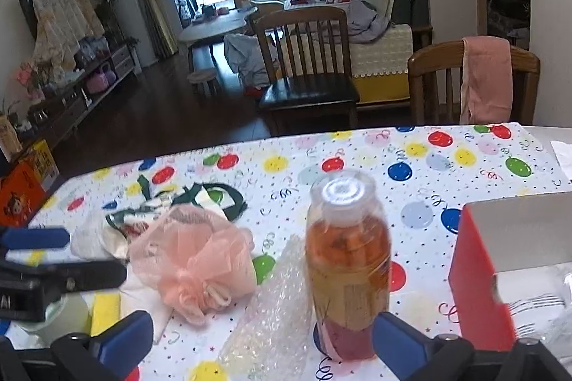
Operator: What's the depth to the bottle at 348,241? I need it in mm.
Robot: The camera is separated from the bottle at 348,241 by 249mm.
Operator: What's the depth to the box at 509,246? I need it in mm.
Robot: The camera is separated from the box at 509,246 by 342mm.
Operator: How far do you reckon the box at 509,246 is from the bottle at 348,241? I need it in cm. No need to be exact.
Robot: The direct distance between the box at 509,246 and the bottle at 348,241 works out to 23cm.
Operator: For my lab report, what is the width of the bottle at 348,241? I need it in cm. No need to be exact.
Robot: The span of the bottle at 348,241 from edge to edge is 6cm.
